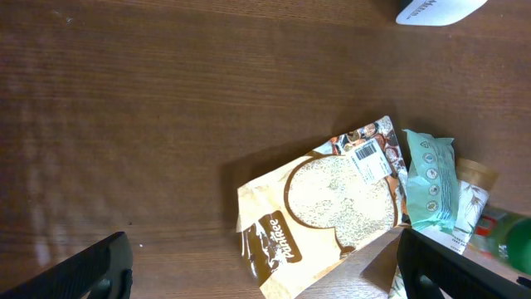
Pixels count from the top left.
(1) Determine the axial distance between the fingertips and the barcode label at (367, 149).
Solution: 9.0 inches from the fingertips.
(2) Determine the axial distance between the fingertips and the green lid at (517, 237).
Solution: 6.1 inches from the fingertips.
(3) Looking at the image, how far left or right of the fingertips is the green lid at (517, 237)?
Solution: About 11.1 inches right, I think.
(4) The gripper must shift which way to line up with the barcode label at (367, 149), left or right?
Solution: I'm going with right.
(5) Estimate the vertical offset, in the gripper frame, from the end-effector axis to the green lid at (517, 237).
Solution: Go 5.8 inches down.
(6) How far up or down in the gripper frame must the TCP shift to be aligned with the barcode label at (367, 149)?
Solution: It's 2.9 inches down.
